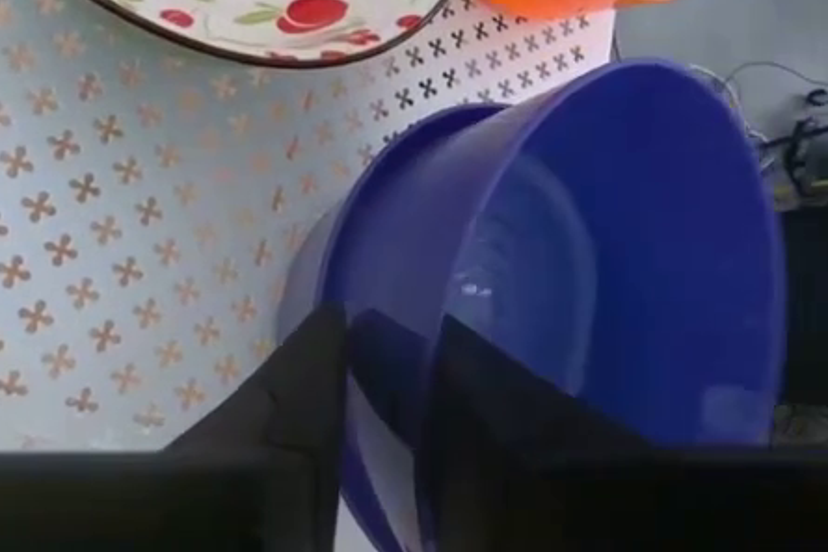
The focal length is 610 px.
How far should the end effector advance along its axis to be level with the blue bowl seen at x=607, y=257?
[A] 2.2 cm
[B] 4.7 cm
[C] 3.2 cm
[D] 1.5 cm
B
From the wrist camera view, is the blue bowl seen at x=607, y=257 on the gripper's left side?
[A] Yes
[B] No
B
